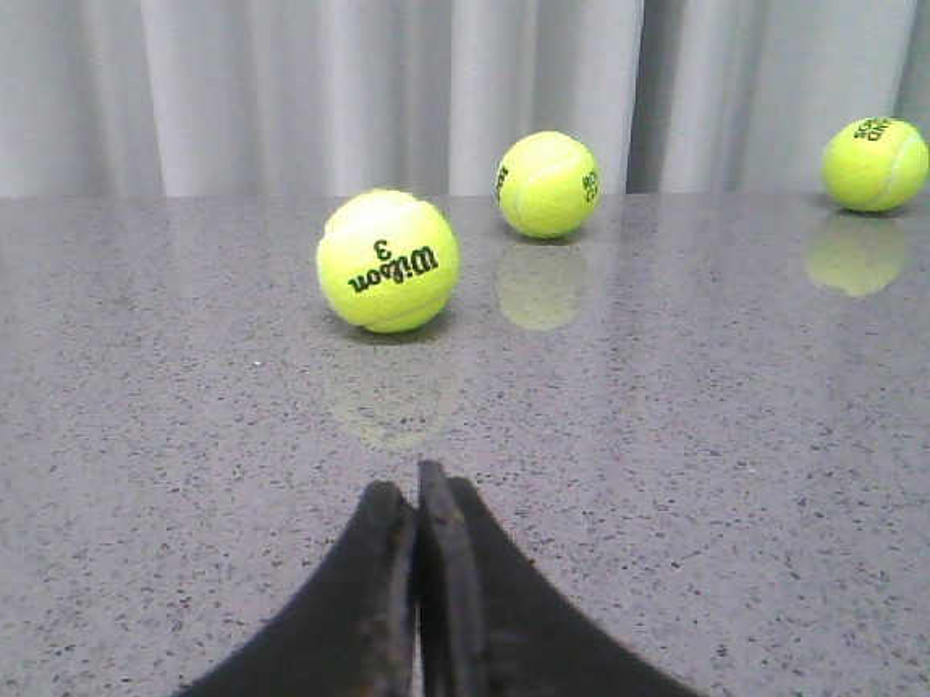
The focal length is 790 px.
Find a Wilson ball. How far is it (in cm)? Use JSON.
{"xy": [388, 261], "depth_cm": 35.8}
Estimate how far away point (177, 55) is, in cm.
61.2
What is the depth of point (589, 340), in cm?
38.2
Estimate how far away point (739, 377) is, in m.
0.342
